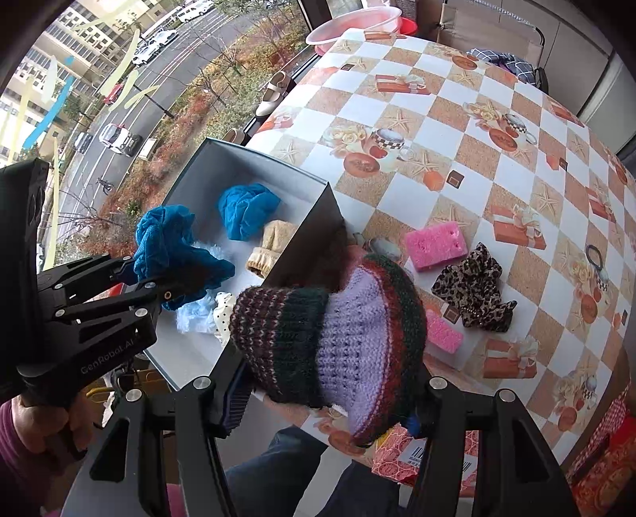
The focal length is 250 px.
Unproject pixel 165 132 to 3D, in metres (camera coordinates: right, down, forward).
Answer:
(-1.246, -1.126, 1.447)

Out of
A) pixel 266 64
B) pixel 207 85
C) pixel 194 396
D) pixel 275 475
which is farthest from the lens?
pixel 207 85

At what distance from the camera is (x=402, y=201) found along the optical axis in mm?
298

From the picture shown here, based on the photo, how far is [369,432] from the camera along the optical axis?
6.4 cm

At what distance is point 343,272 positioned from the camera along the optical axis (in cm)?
29.3

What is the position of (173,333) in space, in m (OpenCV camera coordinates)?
(-0.234, 0.098, 0.332)

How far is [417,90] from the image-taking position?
31.3cm

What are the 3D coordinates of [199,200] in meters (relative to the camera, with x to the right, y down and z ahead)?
(-0.185, -0.109, 0.332)

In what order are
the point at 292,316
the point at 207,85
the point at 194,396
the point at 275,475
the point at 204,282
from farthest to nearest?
the point at 207,85 → the point at 275,475 → the point at 204,282 → the point at 292,316 → the point at 194,396

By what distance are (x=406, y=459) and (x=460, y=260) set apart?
0.230 metres

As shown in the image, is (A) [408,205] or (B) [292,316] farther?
(A) [408,205]

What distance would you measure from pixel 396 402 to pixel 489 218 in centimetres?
30.5

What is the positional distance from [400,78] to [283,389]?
1.588ft

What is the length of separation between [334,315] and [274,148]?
1.185 ft

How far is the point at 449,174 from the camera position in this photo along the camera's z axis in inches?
11.23

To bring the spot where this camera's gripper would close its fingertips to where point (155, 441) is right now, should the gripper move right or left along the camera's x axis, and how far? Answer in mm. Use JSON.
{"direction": "left", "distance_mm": 52}

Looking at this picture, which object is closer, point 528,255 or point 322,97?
point 528,255

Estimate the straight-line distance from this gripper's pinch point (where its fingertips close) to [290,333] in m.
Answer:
0.050

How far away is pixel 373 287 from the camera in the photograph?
0.277ft

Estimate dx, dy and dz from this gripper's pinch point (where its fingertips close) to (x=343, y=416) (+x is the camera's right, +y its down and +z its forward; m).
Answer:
(0.027, 0.145, 0.142)

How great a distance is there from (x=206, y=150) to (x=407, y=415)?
1.193 feet

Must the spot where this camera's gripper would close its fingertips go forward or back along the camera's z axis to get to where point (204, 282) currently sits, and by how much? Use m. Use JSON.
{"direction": "forward", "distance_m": 0.030}

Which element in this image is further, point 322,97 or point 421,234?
point 322,97

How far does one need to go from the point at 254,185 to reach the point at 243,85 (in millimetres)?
1592

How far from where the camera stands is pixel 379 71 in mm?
334

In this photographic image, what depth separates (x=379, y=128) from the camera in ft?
1.054

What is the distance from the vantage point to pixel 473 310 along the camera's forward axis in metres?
0.232
